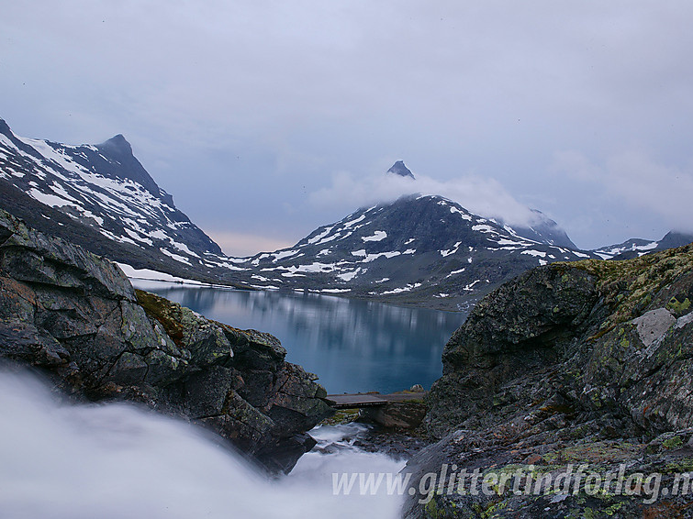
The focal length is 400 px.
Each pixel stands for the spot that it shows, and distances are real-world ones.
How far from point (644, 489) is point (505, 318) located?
665 inches

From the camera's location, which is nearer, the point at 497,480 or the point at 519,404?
the point at 497,480

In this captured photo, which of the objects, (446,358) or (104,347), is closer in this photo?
(104,347)

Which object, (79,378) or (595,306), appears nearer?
(79,378)

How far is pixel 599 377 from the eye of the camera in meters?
11.2

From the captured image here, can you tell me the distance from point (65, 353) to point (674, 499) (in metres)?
15.8

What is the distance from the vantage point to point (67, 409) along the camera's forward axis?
509 inches

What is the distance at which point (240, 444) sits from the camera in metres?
18.6

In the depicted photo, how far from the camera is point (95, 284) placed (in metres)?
15.3

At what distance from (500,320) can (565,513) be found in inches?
679

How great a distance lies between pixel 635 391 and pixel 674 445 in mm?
3052

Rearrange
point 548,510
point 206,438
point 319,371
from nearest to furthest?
point 548,510
point 206,438
point 319,371

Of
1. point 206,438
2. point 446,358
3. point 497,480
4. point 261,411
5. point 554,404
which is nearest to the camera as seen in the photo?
point 497,480

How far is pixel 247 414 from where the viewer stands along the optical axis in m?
19.4

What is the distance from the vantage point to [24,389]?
11899 millimetres

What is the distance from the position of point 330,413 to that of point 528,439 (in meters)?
16.3

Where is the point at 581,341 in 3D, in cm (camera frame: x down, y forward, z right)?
(357, 1698, 1021)

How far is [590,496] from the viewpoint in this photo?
21.3 ft

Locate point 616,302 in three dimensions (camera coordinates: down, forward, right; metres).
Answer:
(1.76, 16.06, 11.12)

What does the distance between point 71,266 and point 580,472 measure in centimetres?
1638

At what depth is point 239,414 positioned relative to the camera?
750 inches

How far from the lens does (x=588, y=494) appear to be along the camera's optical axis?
21.5 ft

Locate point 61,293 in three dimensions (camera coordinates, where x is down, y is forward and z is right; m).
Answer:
(1.19, 14.15, -9.84)
